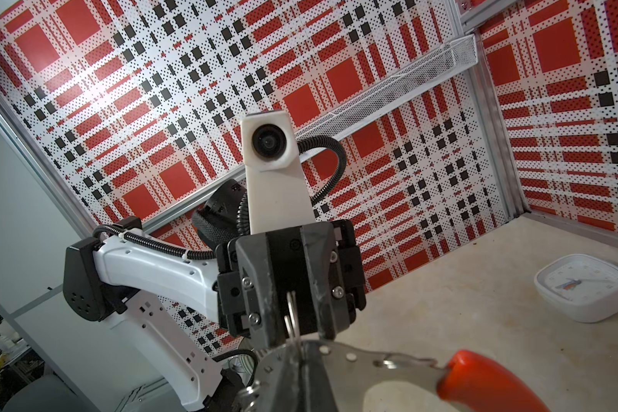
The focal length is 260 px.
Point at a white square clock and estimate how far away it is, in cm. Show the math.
Position in the image: (582, 287)
Edges: (570, 318), (598, 258)
Size in pixels = sqrt((598 - 570)**2 + (318 - 258)**2) = 66 px
Actual size ~ 10.2 cm
Depth = focal length * actual size / size in pixels = 260 * 10.2 / 66 = 40.2 cm
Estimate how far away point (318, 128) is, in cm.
60.5
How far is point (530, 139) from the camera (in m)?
0.59
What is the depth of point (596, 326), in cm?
37.5
